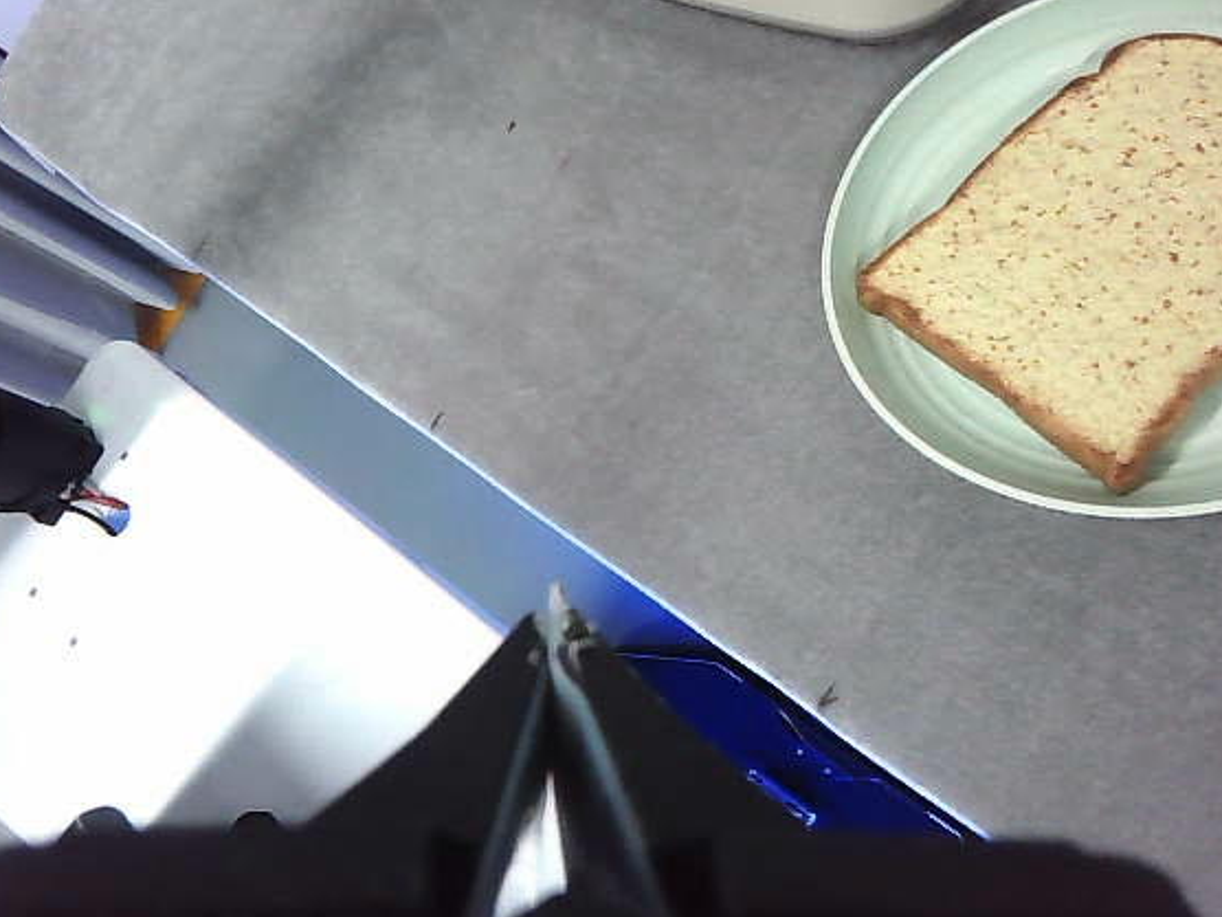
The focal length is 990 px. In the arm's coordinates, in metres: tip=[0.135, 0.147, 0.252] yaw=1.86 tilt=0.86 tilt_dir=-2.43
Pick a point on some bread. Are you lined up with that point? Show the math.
Bread: pixel (1084, 234)
Where the gripper would land if lowered vertically: (857, 778)
Error right in the image ≈ 0.099 m
Error up in the image ≈ 0.169 m
Image right, in the arm's axes = (cos(yaw), sin(yaw)) = (cos(1.86), sin(1.86)) = (-0.285, 0.958)
Image up, in the arm's axes = (-sin(yaw), cos(yaw)) = (-0.958, -0.285)
Move = error right × image right + error up × image up = 0.099 × (-0.285, 0.958) + 0.169 × (-0.958, -0.285) = (-0.190, 0.047) m
Goal = tip + move = (0.135, 0.147) + (-0.190, 0.047) = (-0.055, 0.194) m
Length of the move = √((-0.190)² + 0.047²) = 0.196 m
Lined up (within 0.02 m)? 0.196 ≥ 0.02, so no
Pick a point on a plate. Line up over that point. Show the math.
Plate: pixel (932, 124)
Where the gripper would land if lowered vertically: (857, 778)
Error right in the image ≈ 0.059 m
Error up in the image ≈ 0.232 m
Image right, in the arm's axes = (cos(yaw), sin(yaw)) = (cos(1.86), sin(1.86)) = (-0.285, 0.958)
Image up, in the arm's axes = (-sin(yaw), cos(yaw)) = (-0.958, -0.285)
Move = error right × image right + error up × image up = 0.059 × (-0.285, 0.958) + 0.232 × (-0.958, -0.285) = (-0.239, -0.010) m
Goal = tip + move = (0.135, 0.147) + (-0.239, -0.010) = (-0.104, 0.137) m
Length of the move = √((-0.239)² + (-0.010)²) = 0.239 m
Lined up already (within 0.02 m)? 0.239 ≥ 0.02, so no
